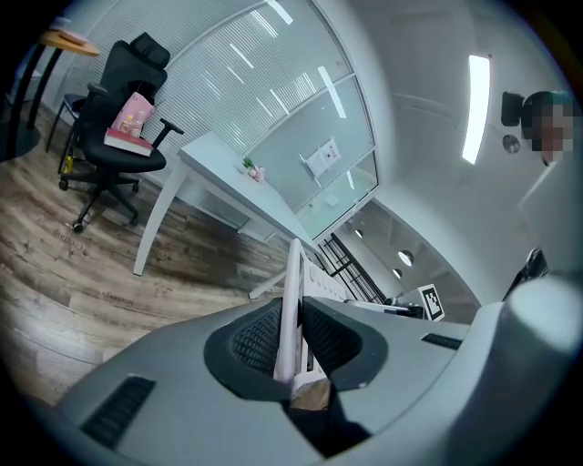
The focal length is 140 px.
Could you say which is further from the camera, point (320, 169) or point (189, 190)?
point (320, 169)

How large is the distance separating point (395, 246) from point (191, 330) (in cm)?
497.3

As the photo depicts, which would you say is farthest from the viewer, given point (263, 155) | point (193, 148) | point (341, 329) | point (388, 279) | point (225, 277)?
point (388, 279)

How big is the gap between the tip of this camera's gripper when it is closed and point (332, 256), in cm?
376.4

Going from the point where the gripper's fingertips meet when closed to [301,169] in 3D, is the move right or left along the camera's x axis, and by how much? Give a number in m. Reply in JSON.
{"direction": "right", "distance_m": 0.121}

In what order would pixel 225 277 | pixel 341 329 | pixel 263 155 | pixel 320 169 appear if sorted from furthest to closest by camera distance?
1. pixel 320 169
2. pixel 263 155
3. pixel 225 277
4. pixel 341 329

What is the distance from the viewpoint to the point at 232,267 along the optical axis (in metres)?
1.29

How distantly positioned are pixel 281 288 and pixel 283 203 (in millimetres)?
1125

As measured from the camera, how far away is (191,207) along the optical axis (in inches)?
51.98

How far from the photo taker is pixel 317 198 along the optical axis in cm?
211.0

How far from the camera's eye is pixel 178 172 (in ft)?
1.18

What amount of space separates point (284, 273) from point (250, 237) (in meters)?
1.08

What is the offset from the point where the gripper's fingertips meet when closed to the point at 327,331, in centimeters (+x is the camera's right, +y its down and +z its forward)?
(1.5, 1.1, -3.4)

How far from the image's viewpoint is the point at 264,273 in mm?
1659

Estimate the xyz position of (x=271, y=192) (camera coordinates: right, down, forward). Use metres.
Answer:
(-0.179, -0.360, 1.202)

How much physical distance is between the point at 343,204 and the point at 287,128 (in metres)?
1.81

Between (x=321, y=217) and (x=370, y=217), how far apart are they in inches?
97.97

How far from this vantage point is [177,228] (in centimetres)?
99.5

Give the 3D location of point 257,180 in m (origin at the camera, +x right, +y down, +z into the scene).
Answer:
(-0.262, -0.395, 0.993)

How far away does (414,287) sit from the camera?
366.6 centimetres

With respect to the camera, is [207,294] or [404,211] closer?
[207,294]

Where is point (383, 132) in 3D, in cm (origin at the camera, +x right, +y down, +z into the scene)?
(143.4, -157.7, 164.2)

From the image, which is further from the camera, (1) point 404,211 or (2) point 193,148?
(1) point 404,211

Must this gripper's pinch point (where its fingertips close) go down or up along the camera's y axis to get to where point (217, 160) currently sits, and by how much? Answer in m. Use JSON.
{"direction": "up", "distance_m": 0.375}

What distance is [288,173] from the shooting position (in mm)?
1615

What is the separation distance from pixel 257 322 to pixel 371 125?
2414mm

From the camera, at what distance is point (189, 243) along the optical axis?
101.6 centimetres
